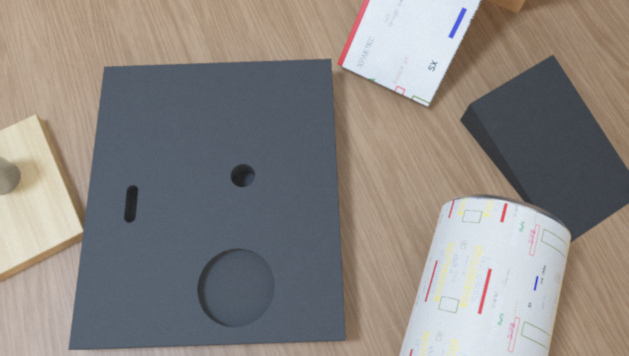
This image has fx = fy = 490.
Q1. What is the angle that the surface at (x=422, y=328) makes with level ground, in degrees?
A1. 62

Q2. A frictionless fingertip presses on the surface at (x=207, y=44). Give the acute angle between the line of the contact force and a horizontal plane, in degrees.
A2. 90

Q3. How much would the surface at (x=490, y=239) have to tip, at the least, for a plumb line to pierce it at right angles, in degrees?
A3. 22

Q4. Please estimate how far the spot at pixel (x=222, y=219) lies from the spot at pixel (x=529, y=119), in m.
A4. 0.220

